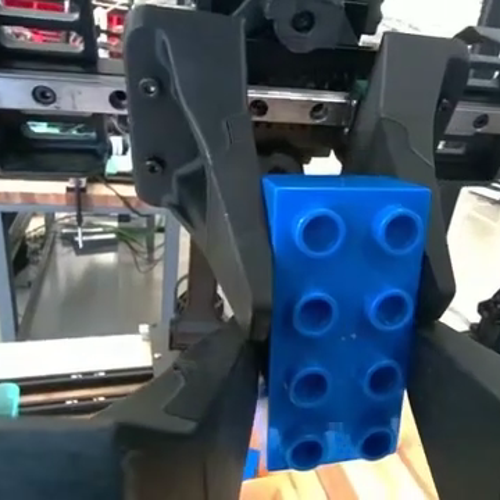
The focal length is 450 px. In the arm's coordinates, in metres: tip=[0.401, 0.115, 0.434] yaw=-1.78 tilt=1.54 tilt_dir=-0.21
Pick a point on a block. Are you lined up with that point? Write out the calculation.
Block: at (342, 334)
Spot straight below the gripper: (334, 332)
Gap right in the image ≈ 0.000 m
Gap up in the image ≈ -0.012 m
Image right, in the arm's axes = (cos(yaw), sin(yaw)) = (cos(-1.78), sin(-1.78)) = (-0.208, -0.978)
Image up, in the arm's axes = (-sin(yaw), cos(yaw)) = (0.978, -0.208)
Move = gap right · image right + gap up · image up = 0.000 · (-0.208, -0.978) + (-0.012) · (0.978, -0.208) = (-0.012, 0.002) m
New position = tip + move = (0.401, 0.115) + (-0.012, 0.002) = (0.389, 0.117) m
Distance to move = √((-0.012)² + 0.002²) = 0.012 m
Lined up (within 0.02 m)? 0.012 < 0.02, so yes
